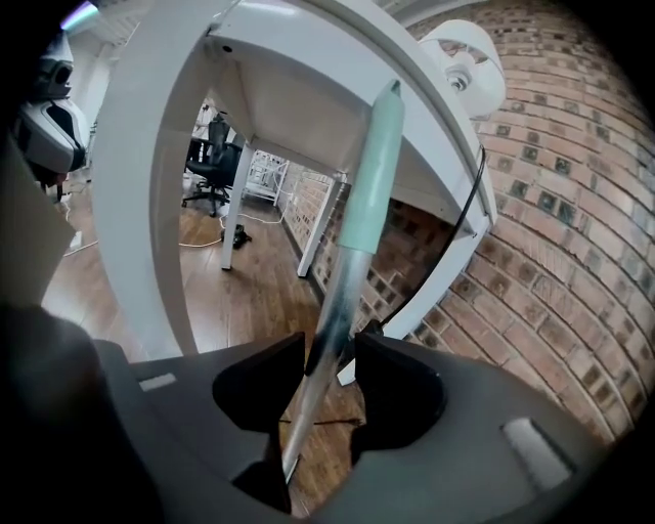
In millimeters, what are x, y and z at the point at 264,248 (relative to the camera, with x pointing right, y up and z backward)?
(-542, 83, -1235)

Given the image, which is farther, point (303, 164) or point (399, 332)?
point (303, 164)

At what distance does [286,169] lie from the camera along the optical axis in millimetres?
2365

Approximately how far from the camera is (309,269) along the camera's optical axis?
1.095 meters

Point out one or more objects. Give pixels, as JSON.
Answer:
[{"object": "white table", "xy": [307, 61]}]

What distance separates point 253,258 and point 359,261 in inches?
44.04

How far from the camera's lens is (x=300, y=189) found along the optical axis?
1570 mm

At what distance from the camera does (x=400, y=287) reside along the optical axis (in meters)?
0.502

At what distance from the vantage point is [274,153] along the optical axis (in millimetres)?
633

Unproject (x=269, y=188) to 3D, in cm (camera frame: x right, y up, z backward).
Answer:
(-121.6, 141.6, -288.5)

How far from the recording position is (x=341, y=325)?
89mm

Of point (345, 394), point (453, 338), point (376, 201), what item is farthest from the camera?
point (345, 394)

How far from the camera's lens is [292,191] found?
1823 mm

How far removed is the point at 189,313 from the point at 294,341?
73.8 cm

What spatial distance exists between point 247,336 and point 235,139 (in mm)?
2154

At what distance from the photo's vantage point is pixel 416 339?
0.419 meters

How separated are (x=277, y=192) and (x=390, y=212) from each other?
8.043ft

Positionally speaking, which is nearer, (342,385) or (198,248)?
(342,385)
